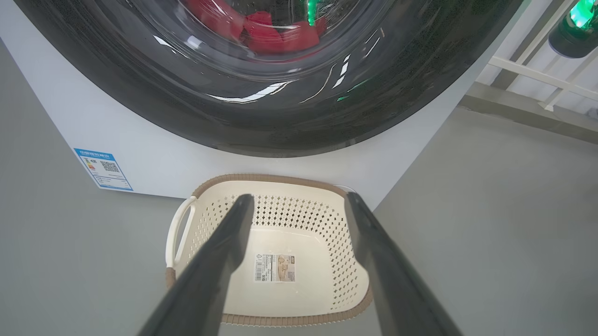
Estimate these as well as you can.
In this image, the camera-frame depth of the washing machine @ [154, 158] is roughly 38.7 cm.
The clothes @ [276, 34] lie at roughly 30.4 cm from the camera.
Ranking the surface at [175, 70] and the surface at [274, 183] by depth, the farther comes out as the surface at [274, 183].
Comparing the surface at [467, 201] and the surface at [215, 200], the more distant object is the surface at [467, 201].
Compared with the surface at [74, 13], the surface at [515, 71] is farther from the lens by 88.6 cm.
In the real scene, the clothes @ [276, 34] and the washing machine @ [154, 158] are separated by 28.6 cm, point to point.
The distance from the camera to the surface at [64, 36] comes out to 21.3 cm.
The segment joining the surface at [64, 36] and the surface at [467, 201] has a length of 88.2 cm.
